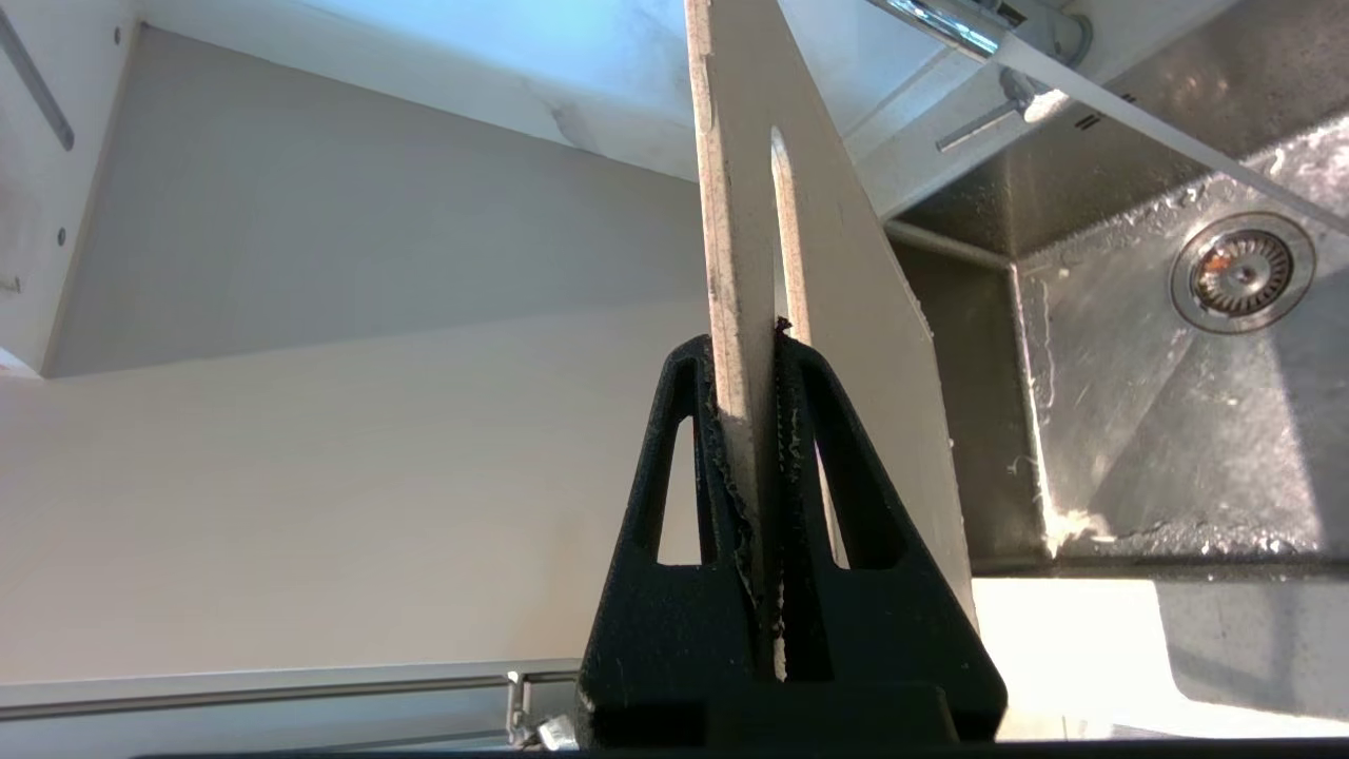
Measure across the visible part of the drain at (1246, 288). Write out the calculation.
Real span ≈ 11.2 cm
Opposite edges: (1228, 217), (1256, 328)
Span in the image = √((1256 − 1228)² + (328 − 217)²) = 114 px
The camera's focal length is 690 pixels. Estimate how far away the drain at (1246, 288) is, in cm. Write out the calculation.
Depth = focal length × real span / span in the image = 690 × 11.2 / 114 = 67.8 cm
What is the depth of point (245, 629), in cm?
56.9
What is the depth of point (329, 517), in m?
0.617
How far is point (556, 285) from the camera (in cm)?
77.0
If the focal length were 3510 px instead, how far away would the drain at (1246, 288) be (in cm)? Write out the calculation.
Depth = focal length × real span / span in the image = 3510 × 11.2 / 114 = 344.8 cm
